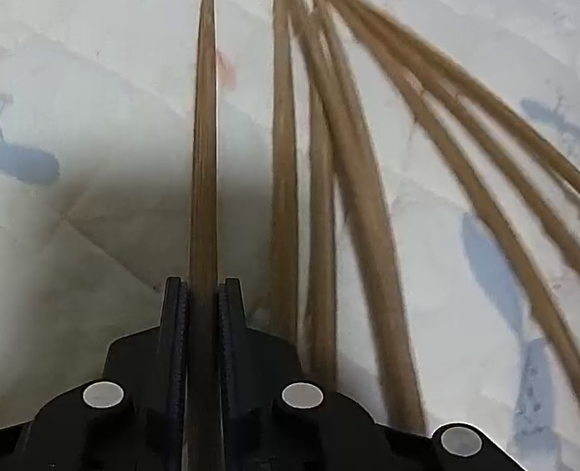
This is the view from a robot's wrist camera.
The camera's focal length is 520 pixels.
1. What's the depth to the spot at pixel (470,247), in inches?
7.1in
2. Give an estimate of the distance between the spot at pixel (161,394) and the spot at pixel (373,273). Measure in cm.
9.7cm
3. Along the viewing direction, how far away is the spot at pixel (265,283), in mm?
155mm
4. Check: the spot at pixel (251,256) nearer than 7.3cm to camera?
no
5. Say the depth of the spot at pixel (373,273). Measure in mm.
163mm
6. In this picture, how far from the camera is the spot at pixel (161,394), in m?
0.080m
